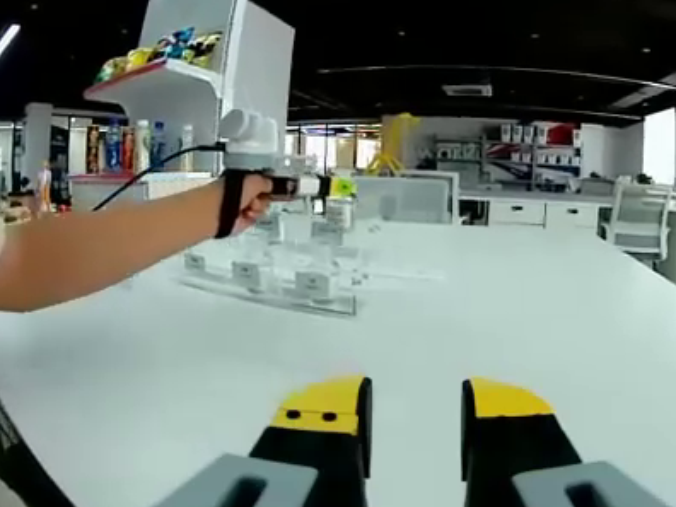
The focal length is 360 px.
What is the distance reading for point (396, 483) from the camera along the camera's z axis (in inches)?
7.80

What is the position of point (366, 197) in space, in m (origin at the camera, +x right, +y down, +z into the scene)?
(0.106, -0.213, 1.355)

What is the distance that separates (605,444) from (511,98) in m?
5.435

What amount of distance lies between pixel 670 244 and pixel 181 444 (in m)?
3.062

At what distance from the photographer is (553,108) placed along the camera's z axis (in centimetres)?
429.7

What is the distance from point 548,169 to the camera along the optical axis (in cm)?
455.2

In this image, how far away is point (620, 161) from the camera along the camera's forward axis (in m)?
4.133

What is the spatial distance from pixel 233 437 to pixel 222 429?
0.013 m

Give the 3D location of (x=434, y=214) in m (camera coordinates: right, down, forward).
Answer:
(0.352, -0.143, 1.279)

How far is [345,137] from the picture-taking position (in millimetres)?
5187

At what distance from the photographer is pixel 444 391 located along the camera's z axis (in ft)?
0.973

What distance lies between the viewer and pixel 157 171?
1381 millimetres

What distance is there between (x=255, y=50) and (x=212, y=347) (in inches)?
137.00

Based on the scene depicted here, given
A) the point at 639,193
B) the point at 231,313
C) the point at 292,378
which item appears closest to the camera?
the point at 292,378

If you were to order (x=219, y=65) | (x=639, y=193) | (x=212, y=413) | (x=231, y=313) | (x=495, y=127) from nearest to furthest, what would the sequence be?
(x=212, y=413), (x=231, y=313), (x=219, y=65), (x=639, y=193), (x=495, y=127)

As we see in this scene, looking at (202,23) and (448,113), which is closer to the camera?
(202,23)

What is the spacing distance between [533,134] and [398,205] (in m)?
4.385

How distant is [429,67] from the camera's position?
434.5cm

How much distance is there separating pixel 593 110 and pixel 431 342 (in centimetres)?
563.4

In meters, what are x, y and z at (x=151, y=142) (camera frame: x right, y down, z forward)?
(-0.817, -0.426, 1.333)

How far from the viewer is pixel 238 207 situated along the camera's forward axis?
43.2cm

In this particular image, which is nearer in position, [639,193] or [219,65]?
[219,65]

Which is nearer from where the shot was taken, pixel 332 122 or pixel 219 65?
pixel 219 65
